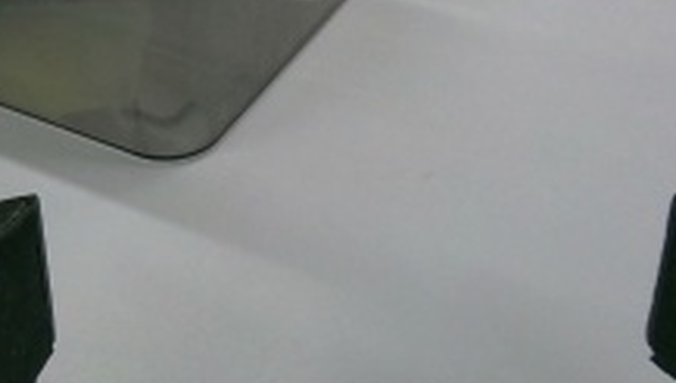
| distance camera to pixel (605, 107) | 274 millimeters |
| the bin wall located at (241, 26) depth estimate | 223 millimeters |
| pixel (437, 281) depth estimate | 201 millimeters |
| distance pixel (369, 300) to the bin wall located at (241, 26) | 99 millimeters |
